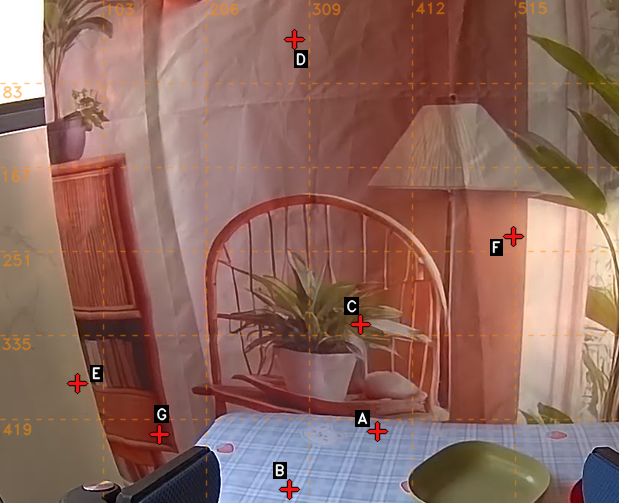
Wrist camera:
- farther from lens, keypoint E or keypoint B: keypoint E
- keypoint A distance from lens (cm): 72.3
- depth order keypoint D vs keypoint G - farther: keypoint G
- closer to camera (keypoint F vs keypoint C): keypoint F
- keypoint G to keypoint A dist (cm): 52.5
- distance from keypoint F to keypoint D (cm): 40.6
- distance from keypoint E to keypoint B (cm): 74.2
